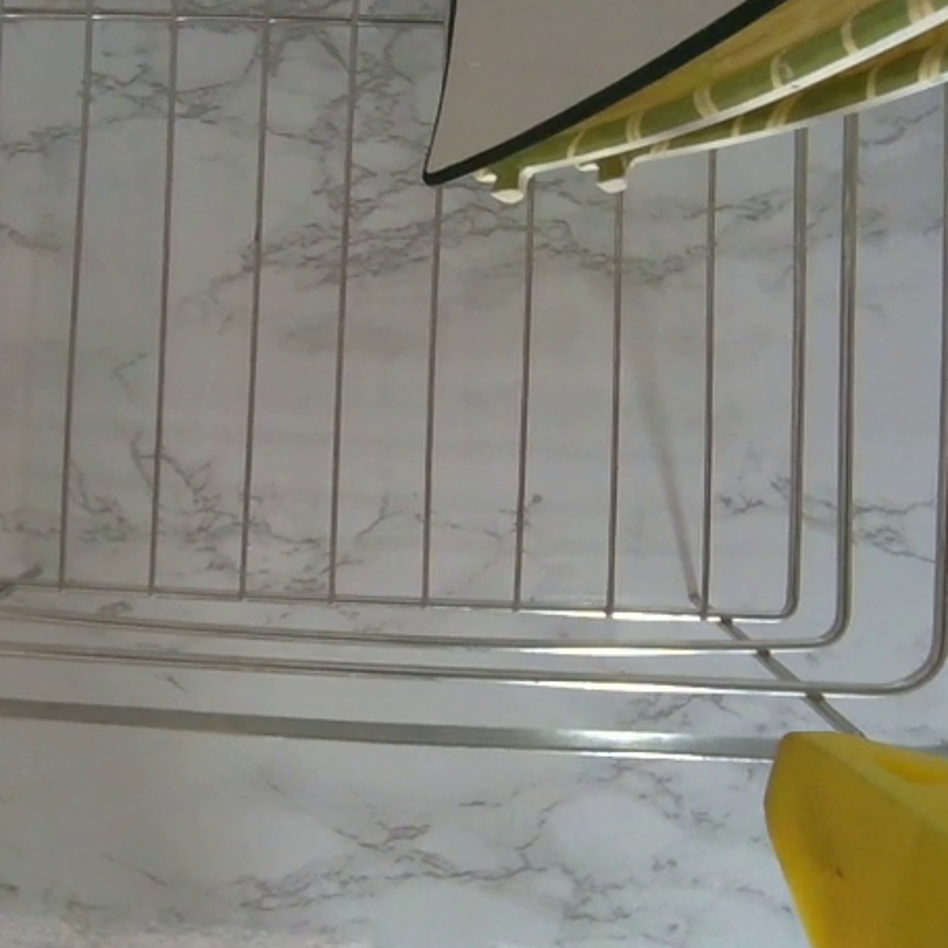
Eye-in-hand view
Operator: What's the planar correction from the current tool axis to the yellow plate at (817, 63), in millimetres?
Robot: right: 97 millimetres, up: 75 millimetres
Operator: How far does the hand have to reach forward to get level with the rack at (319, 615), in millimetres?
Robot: 172 millimetres
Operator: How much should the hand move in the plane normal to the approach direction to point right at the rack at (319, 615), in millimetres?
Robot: left: 16 millimetres, down: 102 millimetres
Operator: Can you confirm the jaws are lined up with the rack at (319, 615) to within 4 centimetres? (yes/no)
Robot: no
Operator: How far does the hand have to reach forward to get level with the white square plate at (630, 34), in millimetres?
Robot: 146 millimetres
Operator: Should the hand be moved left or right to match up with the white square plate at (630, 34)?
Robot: right
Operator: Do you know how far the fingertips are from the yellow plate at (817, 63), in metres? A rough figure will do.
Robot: 0.18 metres
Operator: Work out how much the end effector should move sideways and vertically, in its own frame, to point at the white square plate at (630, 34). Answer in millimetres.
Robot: right: 62 millimetres, up: 82 millimetres
